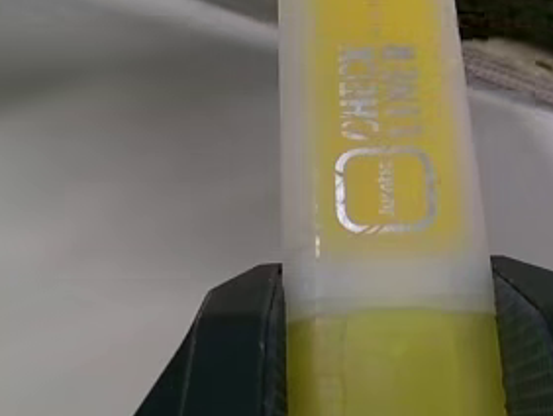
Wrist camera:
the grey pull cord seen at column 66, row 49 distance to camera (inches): not in this picture
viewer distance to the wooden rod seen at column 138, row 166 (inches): not found
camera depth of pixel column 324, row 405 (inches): 3
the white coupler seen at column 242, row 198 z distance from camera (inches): white coupler not found
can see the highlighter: true
